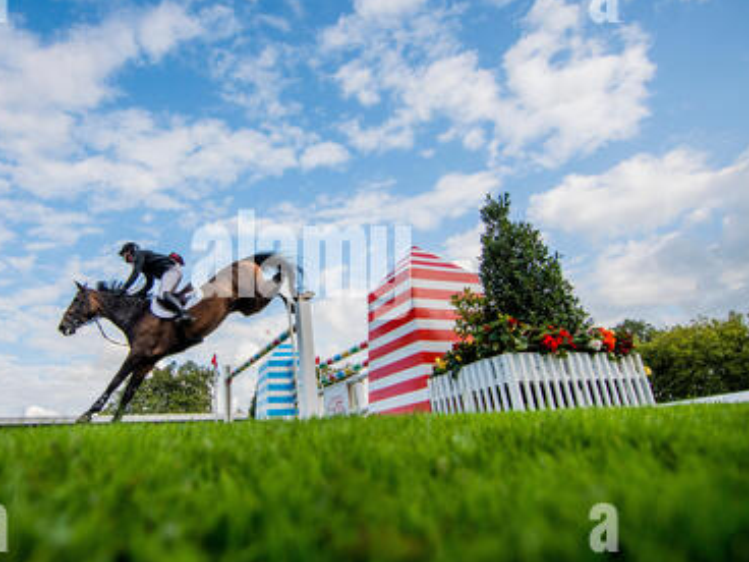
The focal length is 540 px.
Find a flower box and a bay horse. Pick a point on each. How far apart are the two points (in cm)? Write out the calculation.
Flower box: pixel (542, 383), depth: about 437.1 cm
Bay horse: pixel (171, 332), depth: about 474.2 cm
Gap across the image: about 311.7 cm
Depth gap = 474.2 - 437.1 = 37.1 cm
Total distance = sqrt(gap across the image^2 + depth gap^2) = sqrt(311.7^2 + 37.1^2) = 313.9 cm
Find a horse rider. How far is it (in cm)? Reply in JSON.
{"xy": [155, 271], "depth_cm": 488.4}
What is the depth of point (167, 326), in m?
4.73
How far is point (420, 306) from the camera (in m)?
6.07
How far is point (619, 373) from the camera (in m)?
4.43
